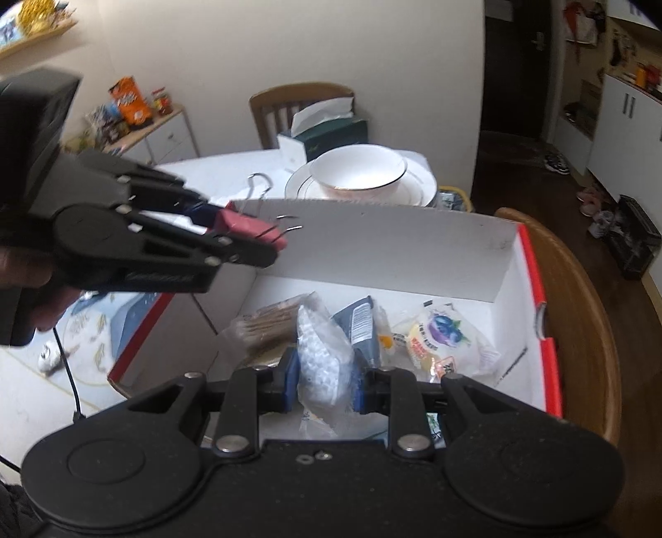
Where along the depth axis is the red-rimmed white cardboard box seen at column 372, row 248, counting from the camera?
Approximately 0.296 meters.
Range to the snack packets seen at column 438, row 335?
0.231 meters from the camera.
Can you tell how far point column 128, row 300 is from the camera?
0.379 meters.
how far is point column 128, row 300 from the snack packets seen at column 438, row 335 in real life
It comes to 0.400 meters.
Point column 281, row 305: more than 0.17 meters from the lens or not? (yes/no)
yes
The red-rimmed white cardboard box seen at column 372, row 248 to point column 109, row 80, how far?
I'd say 1.613 meters.
